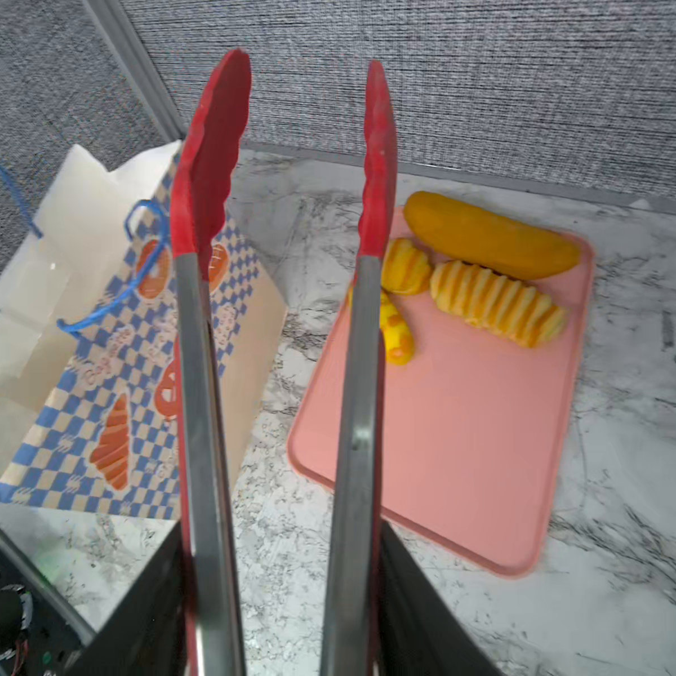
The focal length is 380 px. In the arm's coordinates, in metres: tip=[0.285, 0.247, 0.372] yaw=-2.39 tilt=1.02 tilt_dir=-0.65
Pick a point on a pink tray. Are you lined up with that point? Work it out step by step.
Pink tray: at (472, 421)
Spot straight below the gripper: (279, 541)
Error right in the picture ≈ 0.123 m
Error up in the picture ≈ 0.118 m
Picture right, in the arm's axes = (cos(yaw), sin(yaw)) = (cos(-2.39), sin(-2.39)) = (-0.731, -0.683)
Picture up, in the arm's axes = (-sin(yaw), cos(yaw)) = (0.683, -0.731)
Move = error right × picture right + error up × picture up = 0.123 × (-0.731, -0.683) + 0.118 × (0.683, -0.731) = (-0.009, -0.170) m
New position = tip + move = (0.285, 0.247) + (-0.009, -0.170) = (0.276, 0.077) m
Length of the move = √((-0.009)² + (-0.170)²) = 0.170 m
Lined up (within 0.02 m)? 0.170 ≥ 0.02, so no
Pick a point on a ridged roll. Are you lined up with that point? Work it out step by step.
Ridged roll: at (497, 305)
Spot straight below the gripper: (279, 541)
Error right in the picture ≈ 0.170 m
Error up in the picture ≈ 0.226 m
Picture right, in the arm's axes = (cos(yaw), sin(yaw)) = (cos(-2.39), sin(-2.39)) = (-0.731, -0.683)
Picture up, in the arm's axes = (-sin(yaw), cos(yaw)) = (0.683, -0.731)
Move = error right × picture right + error up × picture up = 0.170 × (-0.731, -0.683) + 0.226 × (0.683, -0.731) = (0.030, -0.281) m
New position = tip + move = (0.285, 0.247) + (0.030, -0.281) = (0.315, -0.034) m
Length of the move = √(0.030² + (-0.281)²) = 0.283 m
Lined up (within 0.02 m)? 0.283 ≥ 0.02, so no
